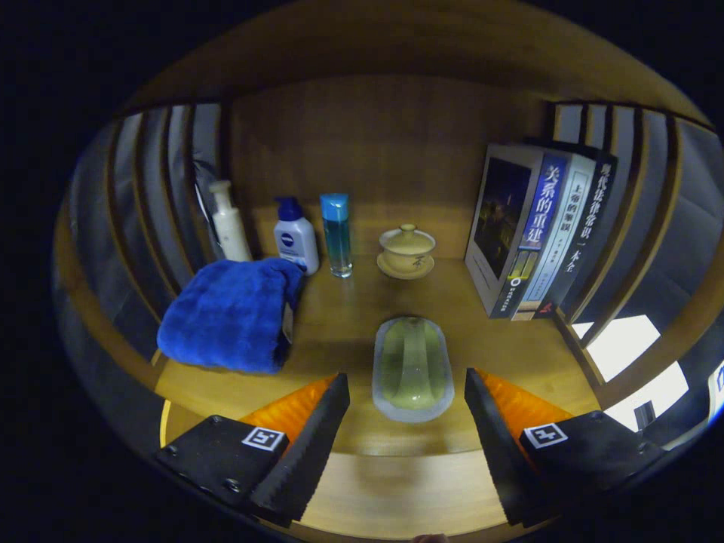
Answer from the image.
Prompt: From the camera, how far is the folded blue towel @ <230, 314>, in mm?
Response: 250

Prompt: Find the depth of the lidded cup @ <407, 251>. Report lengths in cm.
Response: 35.4

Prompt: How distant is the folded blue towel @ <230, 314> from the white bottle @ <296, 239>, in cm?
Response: 17.5

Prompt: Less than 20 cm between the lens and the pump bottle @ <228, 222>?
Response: no

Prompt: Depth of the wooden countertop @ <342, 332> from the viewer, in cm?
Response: 30.1

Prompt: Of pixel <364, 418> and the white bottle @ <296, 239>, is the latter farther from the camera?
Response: yes

